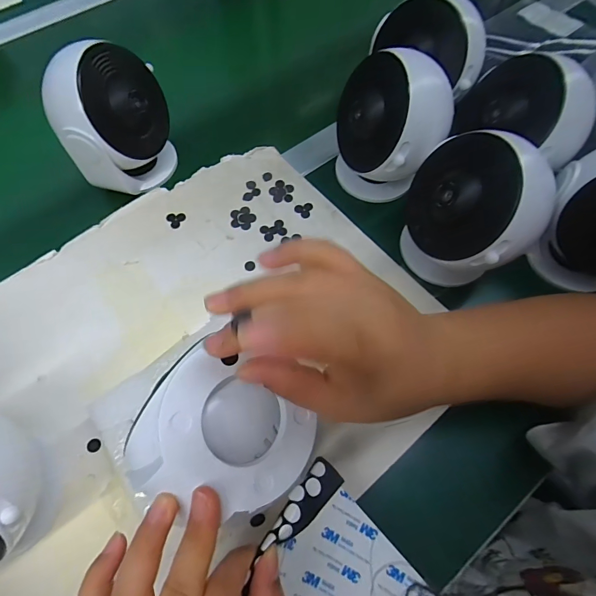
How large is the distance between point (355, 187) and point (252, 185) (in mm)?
111

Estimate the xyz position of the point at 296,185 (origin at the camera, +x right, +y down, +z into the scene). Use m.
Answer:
(-0.002, -0.121, 0.404)

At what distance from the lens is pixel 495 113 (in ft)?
1.086

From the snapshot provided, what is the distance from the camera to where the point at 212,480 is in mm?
183

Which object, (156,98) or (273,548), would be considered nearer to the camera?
(273,548)

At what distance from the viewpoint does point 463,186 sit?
0.282 m

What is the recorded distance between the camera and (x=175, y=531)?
17.6cm

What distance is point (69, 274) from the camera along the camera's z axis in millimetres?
359

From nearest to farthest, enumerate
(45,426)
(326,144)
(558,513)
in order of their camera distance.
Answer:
(558,513) → (45,426) → (326,144)

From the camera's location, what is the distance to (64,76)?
0.311 meters

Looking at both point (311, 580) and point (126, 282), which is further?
point (126, 282)

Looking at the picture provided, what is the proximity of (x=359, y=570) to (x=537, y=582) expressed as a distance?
0.102 meters

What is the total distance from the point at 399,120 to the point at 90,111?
259 mm

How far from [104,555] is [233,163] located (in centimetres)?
35.5

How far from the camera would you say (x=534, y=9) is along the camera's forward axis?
42.4cm

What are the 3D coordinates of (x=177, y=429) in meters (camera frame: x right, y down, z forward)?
(-0.057, 0.063, 0.180)

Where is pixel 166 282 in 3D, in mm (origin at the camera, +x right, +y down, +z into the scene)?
(-127, -15, 362)

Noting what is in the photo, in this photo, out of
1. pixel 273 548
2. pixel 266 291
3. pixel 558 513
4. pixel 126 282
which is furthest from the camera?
pixel 126 282

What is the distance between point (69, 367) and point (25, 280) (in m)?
0.099

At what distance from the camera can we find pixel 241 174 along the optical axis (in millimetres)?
406

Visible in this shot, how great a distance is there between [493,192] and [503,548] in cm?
25.0

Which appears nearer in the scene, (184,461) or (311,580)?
(184,461)

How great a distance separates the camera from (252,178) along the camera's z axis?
406 millimetres
